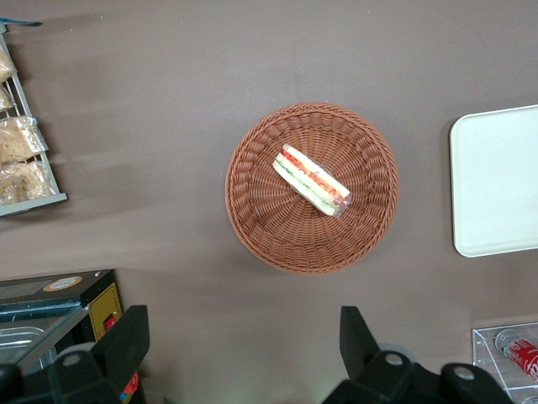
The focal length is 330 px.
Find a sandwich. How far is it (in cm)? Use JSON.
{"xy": [310, 181], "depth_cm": 50.6}
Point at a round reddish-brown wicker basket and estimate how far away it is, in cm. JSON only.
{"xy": [261, 219], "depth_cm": 60.0}
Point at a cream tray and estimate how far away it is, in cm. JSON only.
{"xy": [496, 181], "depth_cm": 59.5}
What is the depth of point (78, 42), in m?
0.556
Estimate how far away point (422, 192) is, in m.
0.601
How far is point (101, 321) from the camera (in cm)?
56.9
